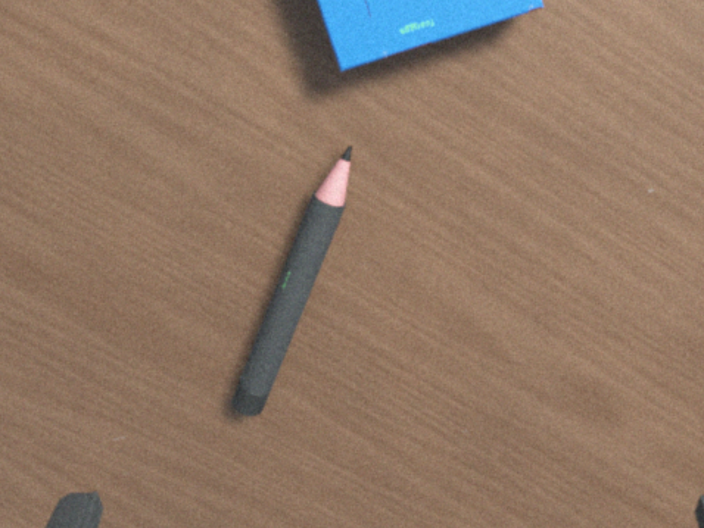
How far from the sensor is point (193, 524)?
41.5cm

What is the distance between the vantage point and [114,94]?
1.115ft

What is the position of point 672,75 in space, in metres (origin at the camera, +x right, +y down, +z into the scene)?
(0.116, -0.068, 0.328)

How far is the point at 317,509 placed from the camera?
0.409 meters

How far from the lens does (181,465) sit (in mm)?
403

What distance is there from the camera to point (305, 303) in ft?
1.182

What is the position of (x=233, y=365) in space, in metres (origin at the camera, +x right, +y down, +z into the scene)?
(-0.048, 0.041, 0.383)

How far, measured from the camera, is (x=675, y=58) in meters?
0.325

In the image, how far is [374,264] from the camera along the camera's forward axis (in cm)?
36.2

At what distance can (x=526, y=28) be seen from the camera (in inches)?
12.75

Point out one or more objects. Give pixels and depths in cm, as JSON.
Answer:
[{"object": "marker", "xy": [293, 290], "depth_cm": 35.3}]
